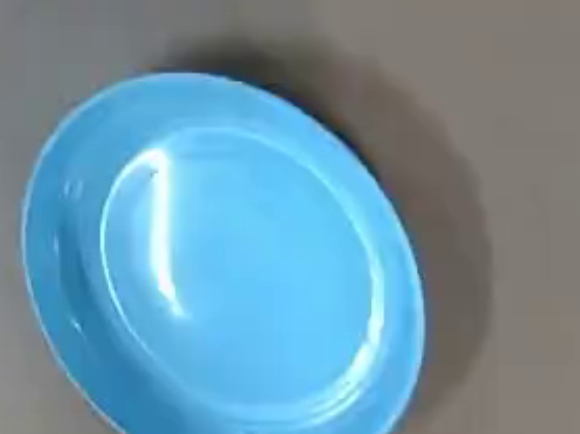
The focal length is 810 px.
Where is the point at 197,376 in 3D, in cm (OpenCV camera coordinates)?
(-4.6, 7.8, 39.3)

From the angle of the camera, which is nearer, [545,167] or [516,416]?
[545,167]

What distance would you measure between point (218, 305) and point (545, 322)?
0.145 metres

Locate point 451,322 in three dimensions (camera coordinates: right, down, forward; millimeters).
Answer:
(67, 44, 338)

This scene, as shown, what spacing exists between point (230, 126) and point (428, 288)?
0.107m

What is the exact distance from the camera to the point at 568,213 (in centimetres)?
30.5

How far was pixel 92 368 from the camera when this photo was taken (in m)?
0.407

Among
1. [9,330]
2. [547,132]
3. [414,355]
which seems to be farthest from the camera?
[9,330]

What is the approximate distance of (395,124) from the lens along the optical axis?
0.320m

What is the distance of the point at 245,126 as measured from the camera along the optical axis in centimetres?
33.9

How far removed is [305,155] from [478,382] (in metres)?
0.120

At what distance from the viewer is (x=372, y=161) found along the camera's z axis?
330 millimetres

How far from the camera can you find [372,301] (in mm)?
343

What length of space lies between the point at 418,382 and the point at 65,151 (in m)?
0.189

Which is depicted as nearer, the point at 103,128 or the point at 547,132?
the point at 547,132

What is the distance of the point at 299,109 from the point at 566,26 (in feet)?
0.349

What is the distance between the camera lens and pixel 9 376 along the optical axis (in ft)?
1.486

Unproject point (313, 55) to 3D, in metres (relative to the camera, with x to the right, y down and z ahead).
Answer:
(0.009, -0.064, 0.325)

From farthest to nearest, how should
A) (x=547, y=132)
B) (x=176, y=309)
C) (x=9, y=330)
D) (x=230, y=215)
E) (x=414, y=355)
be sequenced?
(x=9, y=330) → (x=176, y=309) → (x=230, y=215) → (x=414, y=355) → (x=547, y=132)

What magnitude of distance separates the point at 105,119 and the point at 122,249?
2.61 inches

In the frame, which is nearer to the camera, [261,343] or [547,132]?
[547,132]

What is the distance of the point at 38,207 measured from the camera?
382 mm

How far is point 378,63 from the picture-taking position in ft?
1.034
